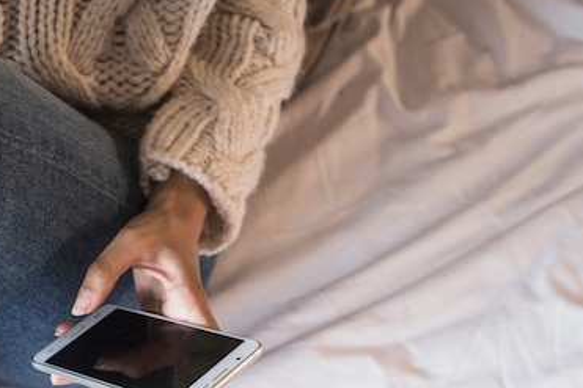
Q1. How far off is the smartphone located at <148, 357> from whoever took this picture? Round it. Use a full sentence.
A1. From the lens, the smartphone located at <148, 357> is about 100 centimetres away.

